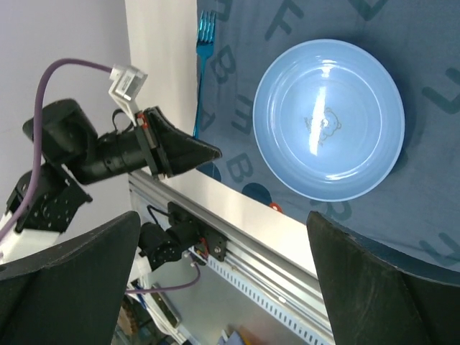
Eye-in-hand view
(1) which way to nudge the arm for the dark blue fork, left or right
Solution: Left.
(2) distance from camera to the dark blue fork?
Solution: About 454 millimetres.
